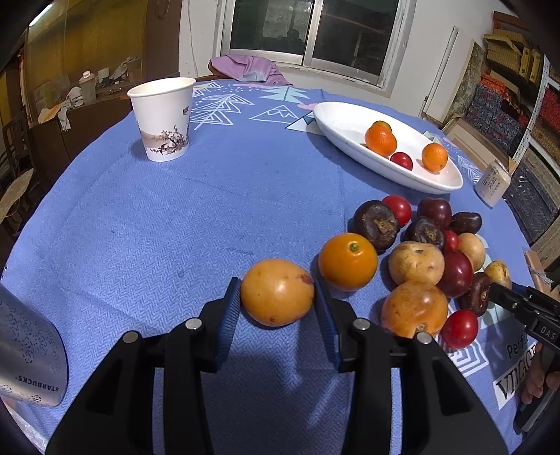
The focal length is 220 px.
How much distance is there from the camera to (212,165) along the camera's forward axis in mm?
208

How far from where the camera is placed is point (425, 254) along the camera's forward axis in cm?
12.5

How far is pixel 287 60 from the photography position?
1.075 meters

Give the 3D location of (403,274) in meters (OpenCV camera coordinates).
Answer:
(0.088, 0.030, 0.128)

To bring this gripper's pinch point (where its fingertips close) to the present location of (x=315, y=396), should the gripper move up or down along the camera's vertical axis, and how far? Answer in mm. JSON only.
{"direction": "down", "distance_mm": 56}

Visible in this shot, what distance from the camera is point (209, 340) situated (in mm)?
70

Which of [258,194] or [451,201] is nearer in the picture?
[258,194]

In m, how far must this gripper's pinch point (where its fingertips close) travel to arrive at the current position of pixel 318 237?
0.055

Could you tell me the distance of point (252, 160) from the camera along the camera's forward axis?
8.71 inches

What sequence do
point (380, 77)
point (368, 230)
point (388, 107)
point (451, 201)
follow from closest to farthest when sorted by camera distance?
1. point (368, 230)
2. point (451, 201)
3. point (388, 107)
4. point (380, 77)

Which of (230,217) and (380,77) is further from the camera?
(380,77)

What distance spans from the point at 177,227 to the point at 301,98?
39.7 centimetres

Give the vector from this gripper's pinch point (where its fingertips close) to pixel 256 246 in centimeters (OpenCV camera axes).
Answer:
(-1.4, -2.4, 2.0)

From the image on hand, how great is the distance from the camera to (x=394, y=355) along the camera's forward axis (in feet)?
0.203

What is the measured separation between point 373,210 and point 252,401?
153mm

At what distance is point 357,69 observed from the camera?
3.540ft

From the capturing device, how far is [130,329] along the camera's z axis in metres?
0.097

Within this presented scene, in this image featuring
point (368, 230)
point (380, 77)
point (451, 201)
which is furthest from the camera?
point (380, 77)

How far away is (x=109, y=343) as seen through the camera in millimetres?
87

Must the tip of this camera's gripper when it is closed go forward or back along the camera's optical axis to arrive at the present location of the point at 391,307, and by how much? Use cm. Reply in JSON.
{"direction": "back", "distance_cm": 2.3}

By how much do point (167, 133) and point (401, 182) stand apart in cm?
25.4

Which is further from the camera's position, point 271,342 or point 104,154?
point 104,154

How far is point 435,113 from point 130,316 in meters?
1.839

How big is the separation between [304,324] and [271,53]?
151.7 cm

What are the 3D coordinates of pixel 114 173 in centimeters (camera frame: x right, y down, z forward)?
(-17.4, -6.1, 17.8)

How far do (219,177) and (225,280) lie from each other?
4.22 inches

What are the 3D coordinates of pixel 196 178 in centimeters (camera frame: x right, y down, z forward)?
(-7.7, -5.0, 19.1)
